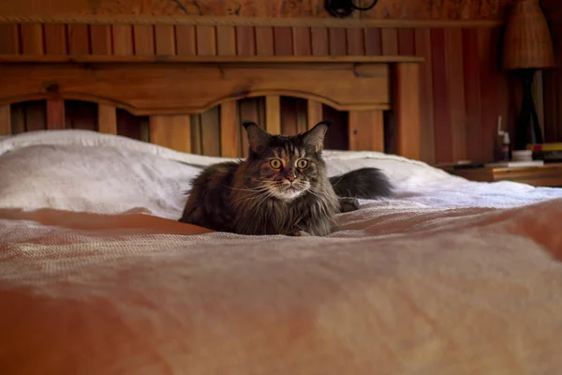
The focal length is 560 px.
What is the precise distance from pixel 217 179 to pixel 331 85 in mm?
1384

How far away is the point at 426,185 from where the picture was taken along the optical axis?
2242 mm

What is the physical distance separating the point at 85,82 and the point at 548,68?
2494 mm

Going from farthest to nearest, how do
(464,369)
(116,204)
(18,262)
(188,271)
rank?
(116,204), (18,262), (188,271), (464,369)

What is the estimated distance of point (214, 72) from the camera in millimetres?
2580

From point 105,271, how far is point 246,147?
7.28 feet

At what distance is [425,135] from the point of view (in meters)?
3.09

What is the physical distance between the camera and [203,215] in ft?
4.68

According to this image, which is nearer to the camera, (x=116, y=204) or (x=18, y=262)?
(x=18, y=262)

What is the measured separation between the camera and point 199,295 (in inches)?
18.0

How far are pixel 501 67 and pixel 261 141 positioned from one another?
2.27m

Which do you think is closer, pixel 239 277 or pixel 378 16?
pixel 239 277

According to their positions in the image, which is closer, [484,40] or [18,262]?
[18,262]

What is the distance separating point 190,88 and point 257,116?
1.23 ft

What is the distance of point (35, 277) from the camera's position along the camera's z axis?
547mm

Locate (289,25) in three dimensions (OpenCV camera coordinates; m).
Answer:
(0.05, -0.83, 2.84)

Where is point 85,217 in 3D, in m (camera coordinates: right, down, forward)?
(-0.50, 0.08, 1.43)

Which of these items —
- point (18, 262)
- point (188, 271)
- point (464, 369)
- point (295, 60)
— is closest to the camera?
point (464, 369)

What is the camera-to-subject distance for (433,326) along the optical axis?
0.45 metres

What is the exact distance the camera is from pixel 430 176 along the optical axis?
236 centimetres

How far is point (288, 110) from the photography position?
280 centimetres

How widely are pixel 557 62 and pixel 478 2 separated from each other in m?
0.56

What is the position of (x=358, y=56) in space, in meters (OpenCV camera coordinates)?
(0.38, -0.64, 2.73)
